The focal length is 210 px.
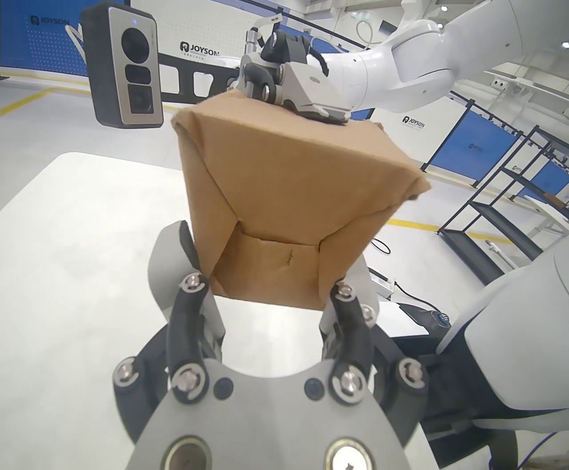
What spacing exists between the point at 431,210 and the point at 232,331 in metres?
2.837

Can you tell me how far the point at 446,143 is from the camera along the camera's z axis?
3.159m

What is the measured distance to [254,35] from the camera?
18.5 centimetres

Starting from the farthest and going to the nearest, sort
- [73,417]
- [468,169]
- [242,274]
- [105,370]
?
[468,169]
[105,370]
[73,417]
[242,274]

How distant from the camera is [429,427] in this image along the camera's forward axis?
0.522 meters

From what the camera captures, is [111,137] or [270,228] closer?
[270,228]

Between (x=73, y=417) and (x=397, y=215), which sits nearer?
(x=73, y=417)

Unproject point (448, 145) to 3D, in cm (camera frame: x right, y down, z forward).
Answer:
(277.8, -146.8, 318.0)

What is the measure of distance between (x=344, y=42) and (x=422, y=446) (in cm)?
319.2

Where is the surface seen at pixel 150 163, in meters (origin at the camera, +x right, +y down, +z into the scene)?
(-0.909, -0.569, 1.570)

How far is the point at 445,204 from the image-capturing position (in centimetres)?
259.4

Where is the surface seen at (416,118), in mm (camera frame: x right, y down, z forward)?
(2048, -1698, 2885)

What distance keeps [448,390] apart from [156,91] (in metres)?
0.854

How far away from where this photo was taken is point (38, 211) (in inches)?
12.02

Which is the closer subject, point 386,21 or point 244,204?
point 244,204

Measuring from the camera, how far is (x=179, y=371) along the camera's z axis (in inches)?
2.38

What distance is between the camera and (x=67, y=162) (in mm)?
401

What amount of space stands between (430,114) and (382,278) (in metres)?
3.001

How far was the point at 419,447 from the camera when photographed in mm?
234

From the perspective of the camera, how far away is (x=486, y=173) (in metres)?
3.466

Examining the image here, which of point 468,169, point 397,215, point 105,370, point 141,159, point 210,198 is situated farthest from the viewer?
point 468,169

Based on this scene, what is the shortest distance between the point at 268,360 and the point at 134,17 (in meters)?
0.324

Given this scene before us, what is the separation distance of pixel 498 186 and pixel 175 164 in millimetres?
4744
